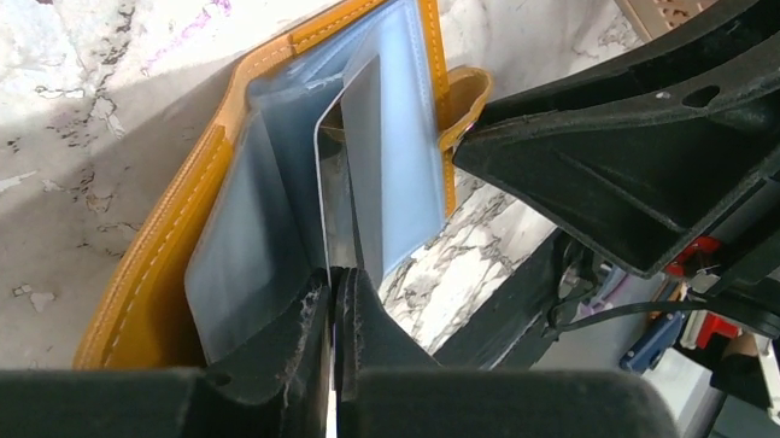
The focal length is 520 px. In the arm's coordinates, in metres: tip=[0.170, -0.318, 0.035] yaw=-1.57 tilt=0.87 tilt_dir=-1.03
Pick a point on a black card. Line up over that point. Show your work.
Black card: at (346, 159)
Going straight down, the gripper lands at: (287, 250)
Gap right in the image ≈ 0.006 m
Gap up in the image ≈ 0.034 m
Image right, in the arm's axes = (cos(yaw), sin(yaw)) = (cos(-1.57), sin(-1.57)) = (0.001, -1.000)
Image up, in the arm's axes = (-sin(yaw), cos(yaw)) = (1.000, 0.001)
Move = gap right · image right + gap up · image up = 0.006 · (0.001, -1.000) + 0.034 · (1.000, 0.001) = (0.034, -0.006) m
New position = tip + move = (0.170, -0.318) + (0.034, -0.006) = (0.204, -0.324) m
Distance to move = √(0.034² + (-0.006)²) = 0.035 m
Lined up before moving (within 0.02 m)? 0.035 ≥ 0.02, so no
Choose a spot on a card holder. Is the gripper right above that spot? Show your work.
Card holder: at (165, 256)
Going straight down, the gripper lands at: (287, 250)
Gap right in the image ≈ -0.049 m
Gap up in the image ≈ 0.030 m
Image right, in the arm's axes = (cos(yaw), sin(yaw)) = (cos(-1.57), sin(-1.57)) = (0.001, -1.000)
Image up, in the arm's axes = (-sin(yaw), cos(yaw)) = (1.000, 0.001)
Move = gap right · image right + gap up · image up = -0.049 · (0.001, -1.000) + 0.030 · (1.000, 0.001) = (0.030, 0.049) m
New position = tip + move = (0.170, -0.318) + (0.030, 0.049) = (0.200, -0.269) m
Distance to move = √(0.030² + 0.049²) = 0.057 m
Lined up (within 0.02 m)? 0.057 ≥ 0.02, so no
